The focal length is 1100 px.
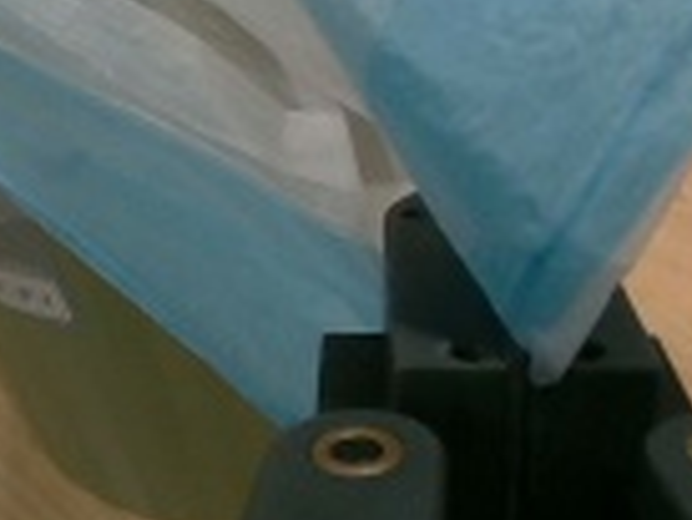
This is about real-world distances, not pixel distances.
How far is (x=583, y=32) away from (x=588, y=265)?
0.018m

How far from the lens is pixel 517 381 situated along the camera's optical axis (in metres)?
0.081

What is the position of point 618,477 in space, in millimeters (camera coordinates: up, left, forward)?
(-16, -20, 80)

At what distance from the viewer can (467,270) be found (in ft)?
0.309

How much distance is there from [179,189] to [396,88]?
0.055 meters

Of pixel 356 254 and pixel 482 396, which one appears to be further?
pixel 356 254

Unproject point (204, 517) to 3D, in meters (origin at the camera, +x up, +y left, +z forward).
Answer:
(-0.062, 0.034, 0.271)

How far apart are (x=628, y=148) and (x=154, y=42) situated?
0.067 metres

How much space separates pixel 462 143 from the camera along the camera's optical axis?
88 millimetres

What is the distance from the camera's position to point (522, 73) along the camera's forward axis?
85mm

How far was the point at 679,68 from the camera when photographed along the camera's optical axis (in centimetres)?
8.3

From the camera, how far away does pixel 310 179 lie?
132 mm

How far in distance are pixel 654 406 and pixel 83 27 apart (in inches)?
3.37

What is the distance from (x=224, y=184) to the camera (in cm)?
13.6

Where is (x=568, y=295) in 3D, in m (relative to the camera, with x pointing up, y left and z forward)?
(-0.003, -0.018, 0.087)

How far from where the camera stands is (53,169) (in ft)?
0.469

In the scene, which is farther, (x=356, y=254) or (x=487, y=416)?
(x=356, y=254)

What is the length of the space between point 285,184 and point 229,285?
0.017m

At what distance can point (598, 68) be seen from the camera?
0.275ft
